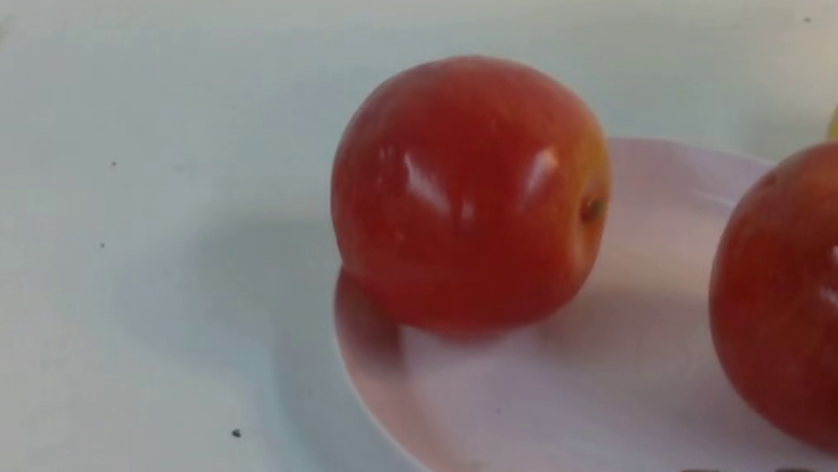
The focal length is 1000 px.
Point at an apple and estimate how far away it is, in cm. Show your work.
Position in the image: (807, 264)
Edge pixels: (804, 151), (804, 441)
Apparent size = 441 - 151 = 290 px
Actual size ≈ 7.3 cm
Distance from the camera = focal length · actual size / apparent size = 1000 · 7.3 / 290 = 25.2 cm
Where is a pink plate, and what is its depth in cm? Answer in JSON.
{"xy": [557, 428], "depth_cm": 27.6}
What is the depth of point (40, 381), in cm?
29.5
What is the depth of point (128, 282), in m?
0.33
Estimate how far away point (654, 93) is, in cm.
41.7
